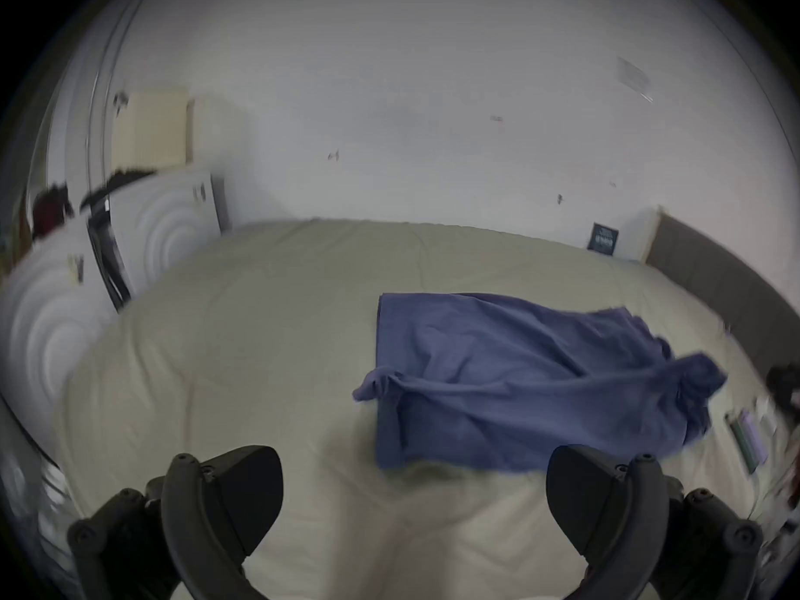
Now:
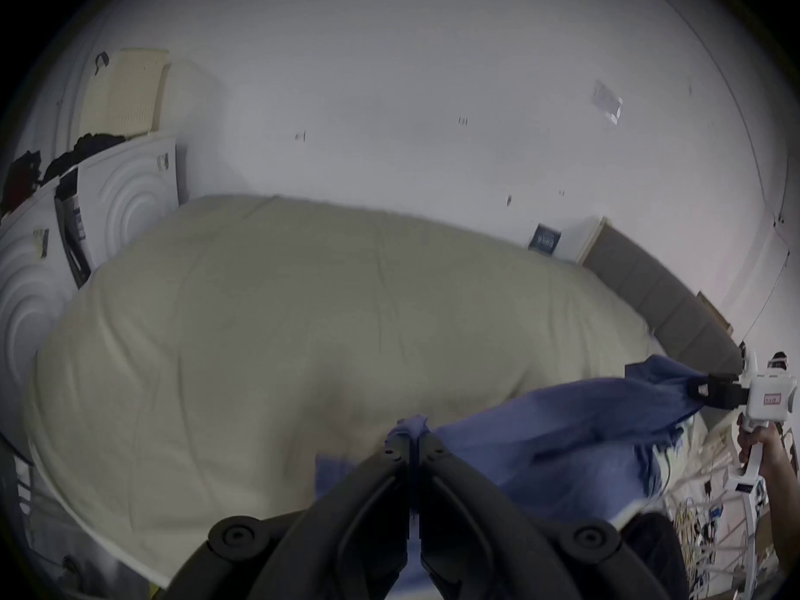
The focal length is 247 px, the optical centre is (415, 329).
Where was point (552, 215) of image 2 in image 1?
[605, 211]
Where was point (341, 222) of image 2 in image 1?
[375, 240]
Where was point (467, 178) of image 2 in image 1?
[509, 181]
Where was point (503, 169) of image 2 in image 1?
[546, 166]
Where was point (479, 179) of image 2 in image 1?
[522, 180]
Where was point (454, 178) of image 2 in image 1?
[495, 183]
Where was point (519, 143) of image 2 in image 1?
[556, 135]
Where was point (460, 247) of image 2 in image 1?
[509, 254]
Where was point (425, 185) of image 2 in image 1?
[466, 194]
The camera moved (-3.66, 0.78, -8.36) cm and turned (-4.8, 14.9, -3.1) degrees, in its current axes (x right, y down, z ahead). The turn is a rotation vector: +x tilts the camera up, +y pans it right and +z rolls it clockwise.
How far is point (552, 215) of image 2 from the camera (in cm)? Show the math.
Same point in image 1: (605, 211)
Lens distortion: too large to triangulate
Estimated depth ≈ 110.4 cm
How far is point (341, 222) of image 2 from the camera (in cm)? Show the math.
Same point in image 1: (375, 240)
Lens distortion: too large to triangulate
Estimated depth ≈ 63.7 cm
